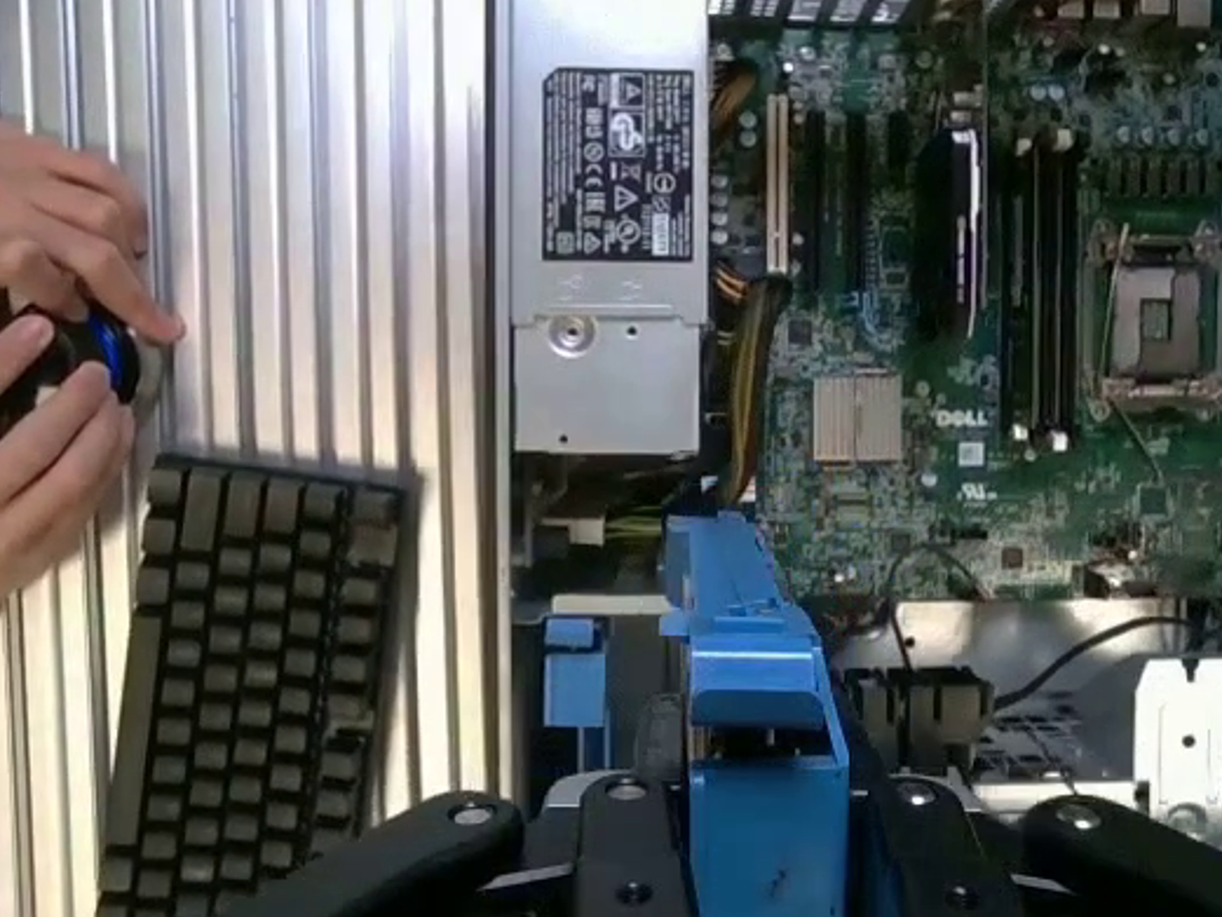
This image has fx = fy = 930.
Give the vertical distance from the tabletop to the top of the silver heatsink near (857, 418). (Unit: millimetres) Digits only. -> 24
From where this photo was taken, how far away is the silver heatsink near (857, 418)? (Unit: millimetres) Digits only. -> 460
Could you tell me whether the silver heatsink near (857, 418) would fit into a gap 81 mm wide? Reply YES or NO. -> YES.
